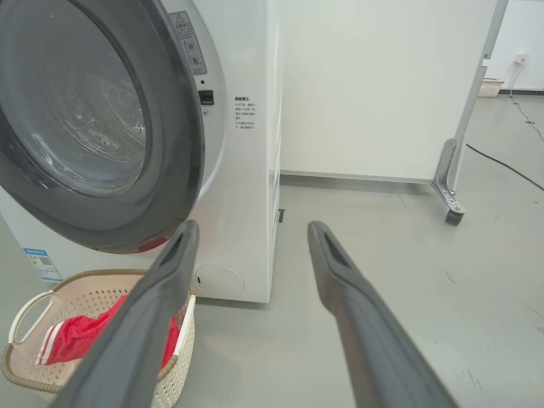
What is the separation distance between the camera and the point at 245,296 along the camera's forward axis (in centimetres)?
59.4

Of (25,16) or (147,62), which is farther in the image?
(25,16)

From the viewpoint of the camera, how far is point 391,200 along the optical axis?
3.480 ft

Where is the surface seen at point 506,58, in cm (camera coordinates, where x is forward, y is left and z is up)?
(257.3, -206.8, 129.1)

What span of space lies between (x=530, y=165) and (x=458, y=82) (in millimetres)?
824

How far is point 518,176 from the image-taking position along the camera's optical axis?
1.26 m

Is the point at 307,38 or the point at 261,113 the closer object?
the point at 261,113

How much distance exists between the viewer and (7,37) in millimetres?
349

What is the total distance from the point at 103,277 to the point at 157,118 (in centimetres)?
37.0

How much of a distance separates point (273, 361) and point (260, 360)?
0.03m

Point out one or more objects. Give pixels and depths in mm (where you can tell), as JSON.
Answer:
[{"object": "basket", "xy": [95, 273], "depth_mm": 509}, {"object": "cable", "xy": [532, 181]}]

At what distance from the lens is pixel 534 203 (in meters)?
1.07

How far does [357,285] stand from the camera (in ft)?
0.25

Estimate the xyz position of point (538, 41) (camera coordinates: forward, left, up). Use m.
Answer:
(2.452, -2.267, 1.386)

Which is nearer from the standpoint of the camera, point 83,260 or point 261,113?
point 261,113

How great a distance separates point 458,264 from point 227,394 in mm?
670

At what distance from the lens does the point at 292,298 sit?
0.65 metres

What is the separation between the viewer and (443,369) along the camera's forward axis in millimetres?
537
